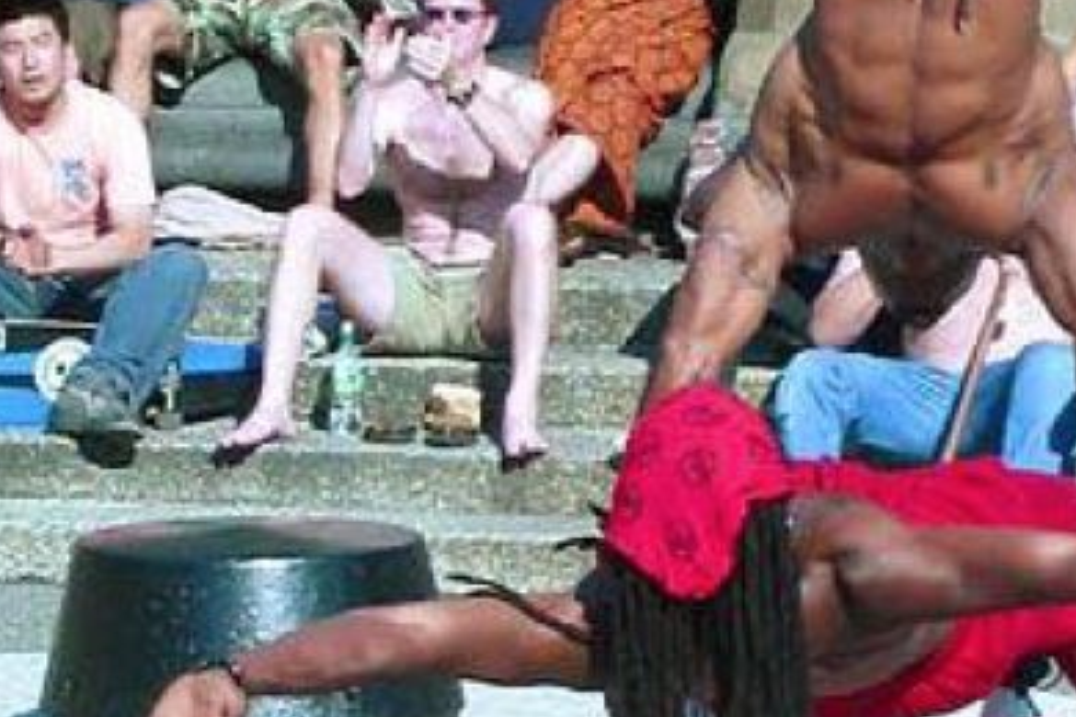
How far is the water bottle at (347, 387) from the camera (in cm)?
1268.8
